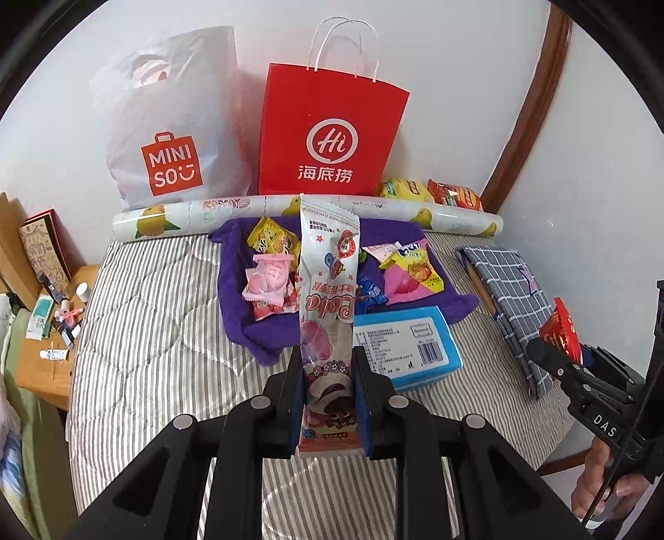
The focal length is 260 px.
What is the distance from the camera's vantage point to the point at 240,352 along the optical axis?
0.287 metres

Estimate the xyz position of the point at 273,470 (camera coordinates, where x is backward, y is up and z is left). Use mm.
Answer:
(-208, -184, 56)

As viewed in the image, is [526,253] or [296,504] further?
[526,253]

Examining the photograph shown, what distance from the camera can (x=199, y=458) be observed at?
0.058 metres

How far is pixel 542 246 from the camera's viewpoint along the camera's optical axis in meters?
0.543

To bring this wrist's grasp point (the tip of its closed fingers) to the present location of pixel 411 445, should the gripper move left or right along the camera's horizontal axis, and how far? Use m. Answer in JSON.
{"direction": "right", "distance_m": 0.024}

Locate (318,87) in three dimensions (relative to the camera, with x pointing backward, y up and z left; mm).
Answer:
(-284, 290, 13)

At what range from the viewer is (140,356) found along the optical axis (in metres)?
0.247

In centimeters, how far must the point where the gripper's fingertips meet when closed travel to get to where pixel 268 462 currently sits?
17.5

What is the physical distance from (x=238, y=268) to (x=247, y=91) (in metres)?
0.328

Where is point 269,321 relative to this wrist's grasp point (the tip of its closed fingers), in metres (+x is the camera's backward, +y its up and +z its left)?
(-0.174, -0.005, 0.070)

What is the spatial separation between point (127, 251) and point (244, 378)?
0.309 metres

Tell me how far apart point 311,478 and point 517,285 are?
0.541 meters

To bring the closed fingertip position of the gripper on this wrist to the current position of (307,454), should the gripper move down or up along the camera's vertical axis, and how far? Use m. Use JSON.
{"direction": "down", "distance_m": 0.047}

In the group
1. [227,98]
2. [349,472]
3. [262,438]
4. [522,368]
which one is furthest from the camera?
[522,368]

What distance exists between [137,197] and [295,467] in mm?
444

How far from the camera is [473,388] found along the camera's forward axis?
0.310 meters

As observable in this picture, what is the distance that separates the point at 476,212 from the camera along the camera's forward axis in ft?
1.736

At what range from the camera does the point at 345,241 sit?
112 mm

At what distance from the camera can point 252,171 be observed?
419 mm

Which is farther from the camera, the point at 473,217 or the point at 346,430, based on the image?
the point at 473,217

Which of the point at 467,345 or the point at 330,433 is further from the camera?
the point at 467,345

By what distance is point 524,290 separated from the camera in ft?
1.472

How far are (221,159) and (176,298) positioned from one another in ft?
0.706

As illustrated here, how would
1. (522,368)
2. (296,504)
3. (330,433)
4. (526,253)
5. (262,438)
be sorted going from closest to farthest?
(262,438), (330,433), (296,504), (522,368), (526,253)

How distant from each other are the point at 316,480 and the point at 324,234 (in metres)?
0.244

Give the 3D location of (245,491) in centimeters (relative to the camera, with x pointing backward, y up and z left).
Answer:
(-4.3, -4.7, 1.9)
